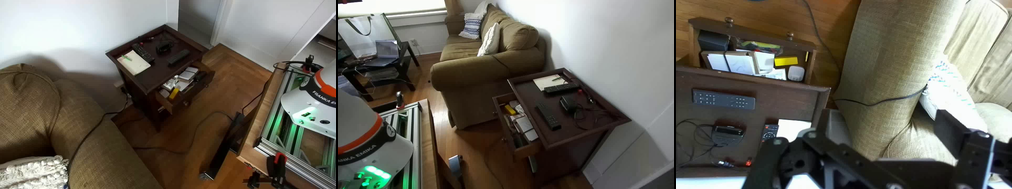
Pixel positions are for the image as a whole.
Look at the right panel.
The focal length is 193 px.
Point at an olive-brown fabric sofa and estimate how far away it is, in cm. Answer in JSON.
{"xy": [885, 65], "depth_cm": 81.3}
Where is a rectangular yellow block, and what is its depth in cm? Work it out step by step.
Pixel: (785, 60)
Edges: (774, 62), (797, 60)
Apparent span = sqrt((797 - 774)**2 + (62 - 60)**2) = 23 px
True span ~ 8.4 cm
Distance from the camera = focal length * true span / apparent span = 193 * 8.4 / 23 = 70.5 cm
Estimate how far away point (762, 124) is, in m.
0.710
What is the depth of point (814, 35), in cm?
126.2
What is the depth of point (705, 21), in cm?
58.6
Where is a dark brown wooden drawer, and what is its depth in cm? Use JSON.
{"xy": [760, 34], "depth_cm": 63.2}
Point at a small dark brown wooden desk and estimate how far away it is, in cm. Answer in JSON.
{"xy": [788, 102], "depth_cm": 70.4}
